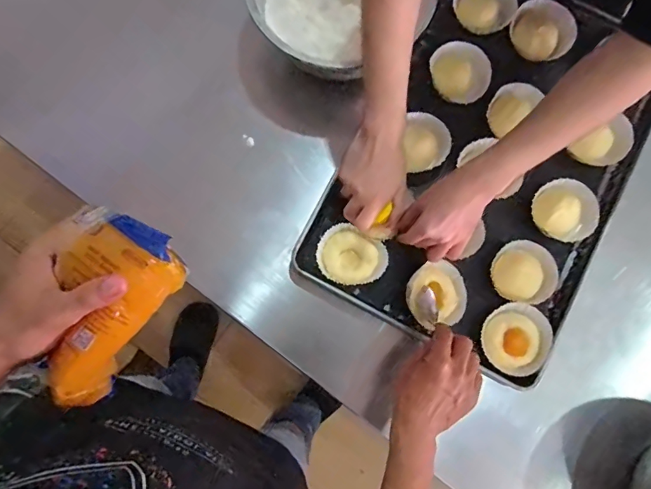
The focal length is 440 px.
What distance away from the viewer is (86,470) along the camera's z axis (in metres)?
0.310

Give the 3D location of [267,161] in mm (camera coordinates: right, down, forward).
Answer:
(-96, -139, 749)

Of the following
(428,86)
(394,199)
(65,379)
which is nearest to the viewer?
(65,379)

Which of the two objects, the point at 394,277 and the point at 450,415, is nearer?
the point at 450,415

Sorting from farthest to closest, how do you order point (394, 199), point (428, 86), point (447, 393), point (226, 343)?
point (226, 343) → point (428, 86) → point (394, 199) → point (447, 393)

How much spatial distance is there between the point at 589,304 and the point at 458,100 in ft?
4.911

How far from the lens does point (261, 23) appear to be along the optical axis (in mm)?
612

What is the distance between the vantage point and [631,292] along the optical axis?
5.473ft

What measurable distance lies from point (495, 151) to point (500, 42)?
0.256 metres

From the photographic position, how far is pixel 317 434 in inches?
51.04

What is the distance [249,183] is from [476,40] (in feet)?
1.448

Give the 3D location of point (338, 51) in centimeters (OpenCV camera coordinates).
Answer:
(2.1, -30.0, 69.4)

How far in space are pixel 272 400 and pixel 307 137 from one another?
0.951m

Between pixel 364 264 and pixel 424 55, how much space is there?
0.352 meters

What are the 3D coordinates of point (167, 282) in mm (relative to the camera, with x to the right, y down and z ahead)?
(-120, 29, 342)

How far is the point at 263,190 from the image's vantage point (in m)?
0.768

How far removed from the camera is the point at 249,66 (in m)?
0.727

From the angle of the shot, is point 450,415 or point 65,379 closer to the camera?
point 65,379

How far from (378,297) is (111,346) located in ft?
1.322

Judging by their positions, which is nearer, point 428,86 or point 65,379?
point 65,379

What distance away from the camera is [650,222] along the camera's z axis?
63.42 inches

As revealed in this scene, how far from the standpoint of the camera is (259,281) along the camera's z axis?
2.662 ft

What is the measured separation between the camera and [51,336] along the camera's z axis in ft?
1.109
